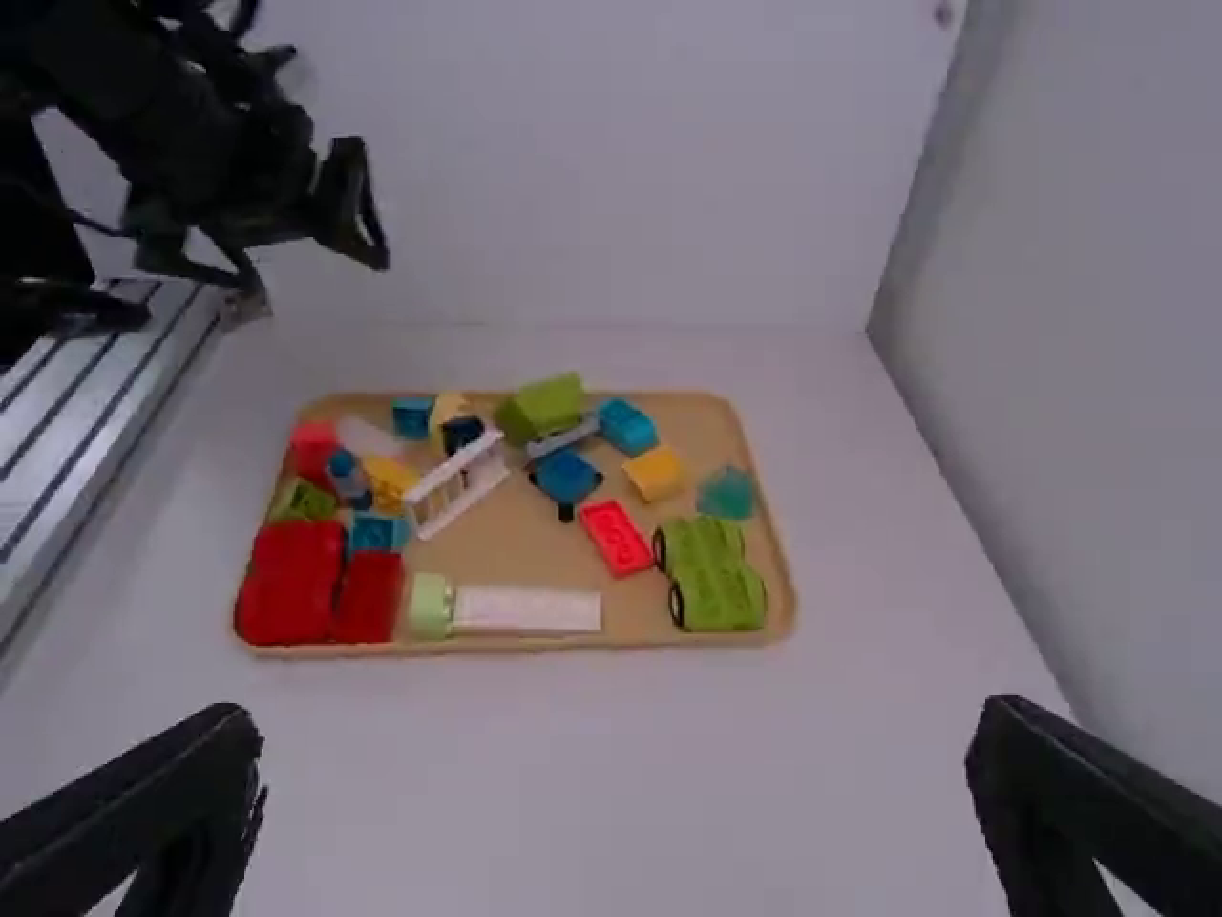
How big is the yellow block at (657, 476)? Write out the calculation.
Real size ≈ 4.0 cm
Endpoints: (646, 453), (667, 496)
Size in the image = √((667 - 646)² + (496 - 453)²) = 48 px
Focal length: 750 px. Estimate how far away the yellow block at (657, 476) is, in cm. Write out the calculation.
Distance from the camera = focal length × real size / size in the image = 750 × 4.0 / 48 = 62.5 cm
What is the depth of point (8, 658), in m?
0.452
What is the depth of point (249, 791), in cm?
9.5
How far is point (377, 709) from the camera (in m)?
0.451
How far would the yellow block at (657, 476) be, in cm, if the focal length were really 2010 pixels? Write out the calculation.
Distance from the camera = focal length × real size / size in the image = 2010 × 4.0 / 48 = 167.5 cm
